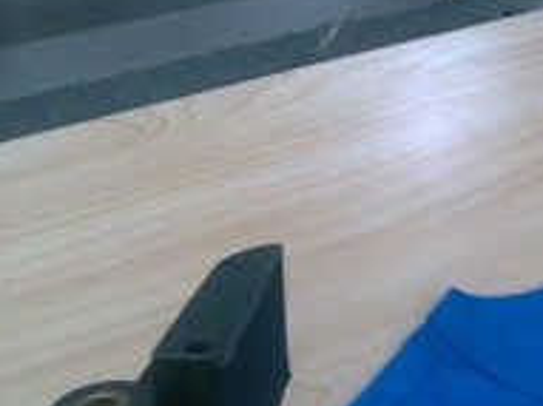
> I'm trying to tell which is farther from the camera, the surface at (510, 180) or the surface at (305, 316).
the surface at (510, 180)
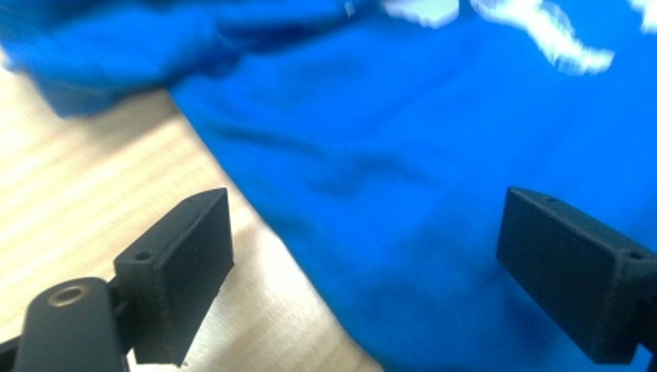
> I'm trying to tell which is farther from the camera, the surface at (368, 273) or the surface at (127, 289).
the surface at (368, 273)
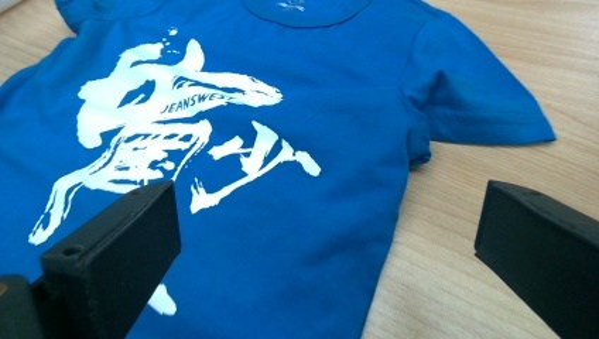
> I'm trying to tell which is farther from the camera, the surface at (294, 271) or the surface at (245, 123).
the surface at (245, 123)
